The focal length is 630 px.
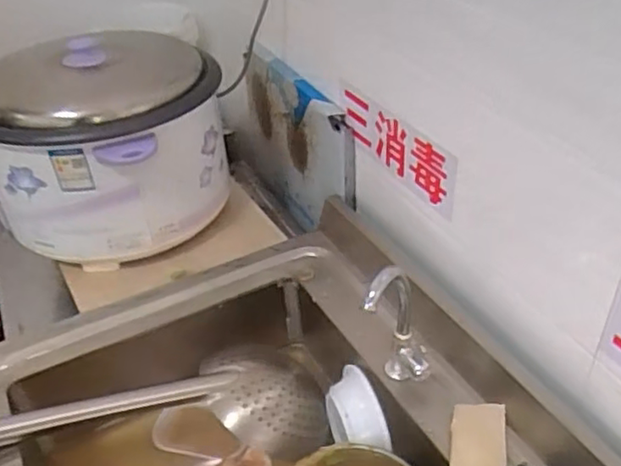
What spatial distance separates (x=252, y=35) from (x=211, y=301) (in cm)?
58.3

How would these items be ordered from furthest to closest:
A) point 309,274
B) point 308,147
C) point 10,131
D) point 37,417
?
1. point 308,147
2. point 309,274
3. point 10,131
4. point 37,417

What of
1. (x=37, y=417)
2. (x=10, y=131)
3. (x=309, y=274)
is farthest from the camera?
(x=309, y=274)

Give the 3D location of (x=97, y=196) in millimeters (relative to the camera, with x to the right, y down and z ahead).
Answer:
(-296, -49, 928)

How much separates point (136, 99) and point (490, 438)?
657mm

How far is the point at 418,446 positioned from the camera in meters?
0.782

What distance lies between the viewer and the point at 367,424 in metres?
0.791

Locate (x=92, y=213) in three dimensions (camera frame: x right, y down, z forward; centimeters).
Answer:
(-30.9, -2.7, 94.6)

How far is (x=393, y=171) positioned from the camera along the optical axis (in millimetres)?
910

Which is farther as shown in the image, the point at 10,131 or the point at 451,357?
the point at 10,131

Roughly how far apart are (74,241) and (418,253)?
51.1 centimetres

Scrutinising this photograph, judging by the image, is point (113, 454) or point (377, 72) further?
point (377, 72)

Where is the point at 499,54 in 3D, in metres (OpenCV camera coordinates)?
(0.231, -0.217, 0.765)

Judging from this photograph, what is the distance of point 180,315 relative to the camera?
0.945 meters

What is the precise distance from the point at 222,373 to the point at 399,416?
0.791 ft

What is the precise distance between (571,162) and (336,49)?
55.9 centimetres

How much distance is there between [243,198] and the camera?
3.906 feet

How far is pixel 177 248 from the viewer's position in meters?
1.025

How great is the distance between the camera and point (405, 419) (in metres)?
0.774

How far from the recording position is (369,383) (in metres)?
0.800

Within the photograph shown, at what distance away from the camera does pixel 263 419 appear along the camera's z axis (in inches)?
31.75

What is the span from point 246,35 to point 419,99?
1.407 ft

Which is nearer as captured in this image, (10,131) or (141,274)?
(10,131)
